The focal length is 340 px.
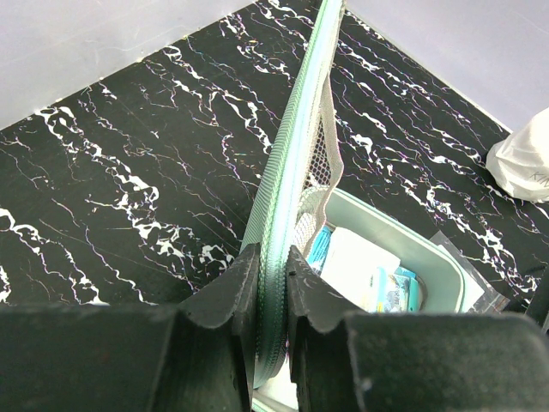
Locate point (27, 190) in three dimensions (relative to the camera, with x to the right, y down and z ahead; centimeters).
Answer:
(-31.5, -2.4, 41.9)

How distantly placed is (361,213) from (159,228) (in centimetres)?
25.8

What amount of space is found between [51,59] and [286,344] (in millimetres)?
495

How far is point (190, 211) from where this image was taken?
450 mm

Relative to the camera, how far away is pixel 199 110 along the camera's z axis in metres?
0.523

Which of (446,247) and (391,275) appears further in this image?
(446,247)

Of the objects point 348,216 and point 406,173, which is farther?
point 406,173

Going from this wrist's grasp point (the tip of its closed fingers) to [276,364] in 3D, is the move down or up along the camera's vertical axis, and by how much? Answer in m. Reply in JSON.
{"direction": "down", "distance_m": 0.038}

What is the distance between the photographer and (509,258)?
51.8 cm

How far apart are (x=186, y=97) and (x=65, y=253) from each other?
0.288 meters

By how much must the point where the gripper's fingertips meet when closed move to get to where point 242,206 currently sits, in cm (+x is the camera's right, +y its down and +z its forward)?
(-4.5, -2.3, 31.8)

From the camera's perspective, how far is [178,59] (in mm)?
559

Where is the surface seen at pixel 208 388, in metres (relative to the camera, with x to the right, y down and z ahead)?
(-0.011, 0.030, 0.055)

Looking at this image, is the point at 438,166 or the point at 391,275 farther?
the point at 438,166

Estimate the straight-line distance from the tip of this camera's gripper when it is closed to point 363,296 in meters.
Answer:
0.279

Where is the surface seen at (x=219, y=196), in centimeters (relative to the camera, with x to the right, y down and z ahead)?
(-7.9, -1.7, 46.7)

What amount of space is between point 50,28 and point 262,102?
0.299 metres

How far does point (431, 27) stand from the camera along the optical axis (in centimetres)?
68.0

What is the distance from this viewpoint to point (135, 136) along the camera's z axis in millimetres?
481

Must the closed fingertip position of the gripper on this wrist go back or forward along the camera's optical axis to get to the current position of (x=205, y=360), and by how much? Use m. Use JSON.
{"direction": "back", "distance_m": 0.100}

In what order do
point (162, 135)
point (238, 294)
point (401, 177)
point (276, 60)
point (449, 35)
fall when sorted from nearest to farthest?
point (238, 294) → point (162, 135) → point (401, 177) → point (276, 60) → point (449, 35)

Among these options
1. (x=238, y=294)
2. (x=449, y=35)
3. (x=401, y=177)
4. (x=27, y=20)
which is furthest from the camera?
(x=449, y=35)

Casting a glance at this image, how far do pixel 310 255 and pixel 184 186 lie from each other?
0.645ft

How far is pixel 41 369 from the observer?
31 millimetres

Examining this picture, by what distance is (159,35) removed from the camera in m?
0.540

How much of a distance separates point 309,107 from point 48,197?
15.94 inches

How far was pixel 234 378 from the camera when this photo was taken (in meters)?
0.065
